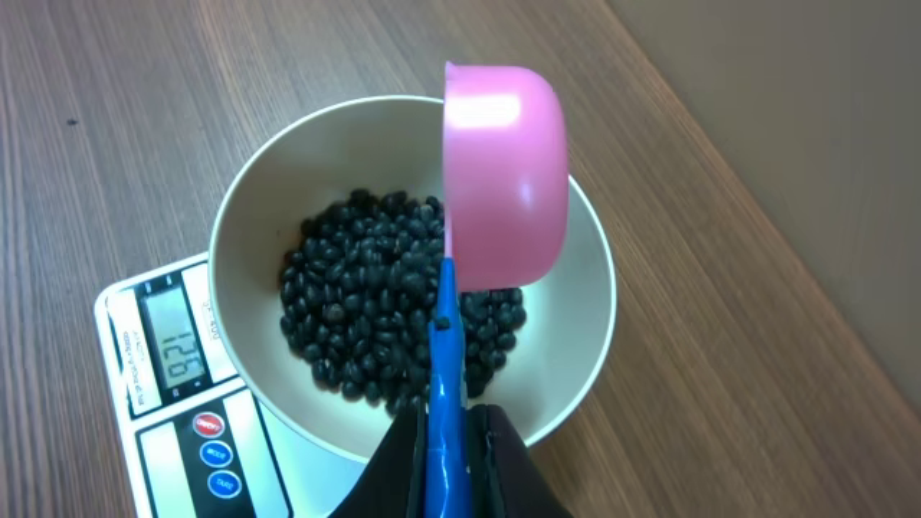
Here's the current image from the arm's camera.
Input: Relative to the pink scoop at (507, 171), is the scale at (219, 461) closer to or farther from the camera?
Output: Farther
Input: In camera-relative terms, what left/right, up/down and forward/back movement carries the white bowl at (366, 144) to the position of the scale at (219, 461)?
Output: Left 6.5cm, down 15.2cm, back 1.9cm
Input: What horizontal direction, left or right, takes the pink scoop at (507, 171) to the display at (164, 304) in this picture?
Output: Left
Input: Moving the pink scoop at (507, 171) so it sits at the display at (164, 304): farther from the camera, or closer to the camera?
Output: Farther
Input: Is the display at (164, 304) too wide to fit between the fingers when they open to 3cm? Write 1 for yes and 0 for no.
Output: 0
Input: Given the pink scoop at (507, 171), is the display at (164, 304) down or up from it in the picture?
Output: Down
